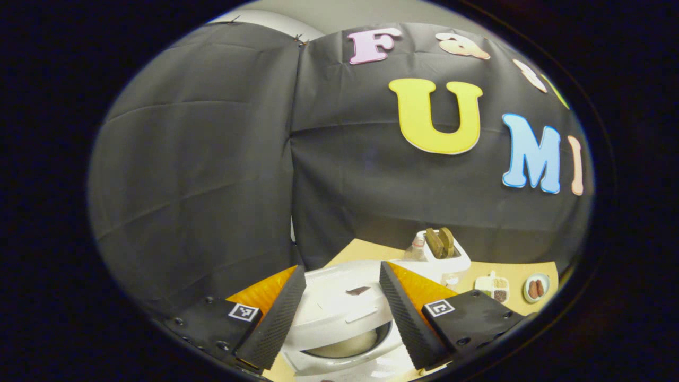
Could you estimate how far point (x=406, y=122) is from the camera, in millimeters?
540 mm
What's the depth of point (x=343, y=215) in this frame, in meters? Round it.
0.78 m
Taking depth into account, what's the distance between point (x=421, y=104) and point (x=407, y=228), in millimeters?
556 mm
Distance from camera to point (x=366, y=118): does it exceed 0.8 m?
No
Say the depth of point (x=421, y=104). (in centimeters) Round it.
49 cm
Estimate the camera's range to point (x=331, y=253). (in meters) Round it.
0.89 m
